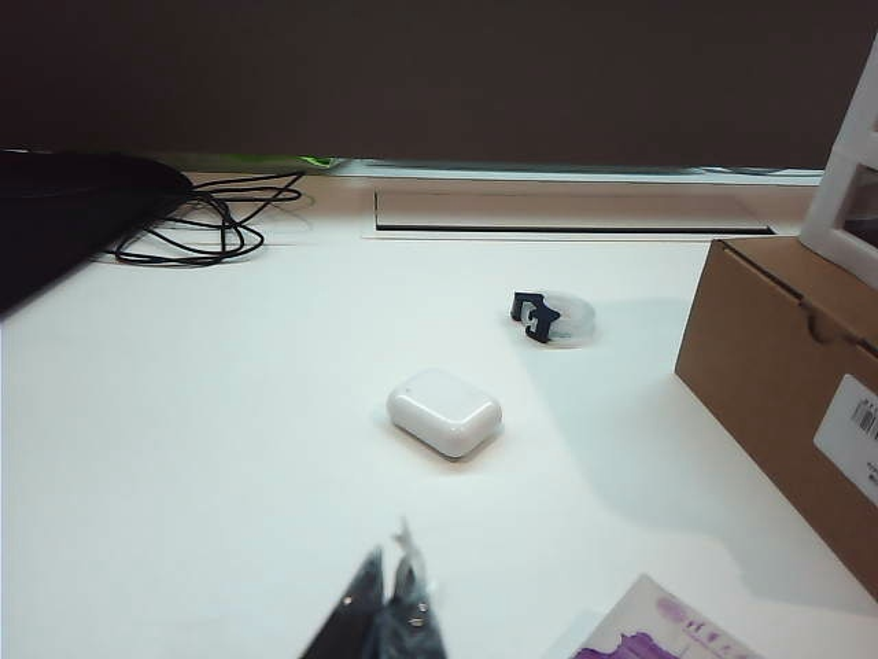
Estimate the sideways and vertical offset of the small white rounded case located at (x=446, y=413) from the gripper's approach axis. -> right by 5 millimeters; down by 107 millimeters
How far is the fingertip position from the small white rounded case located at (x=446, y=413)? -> ~214 millimeters
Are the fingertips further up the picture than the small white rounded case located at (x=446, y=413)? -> no
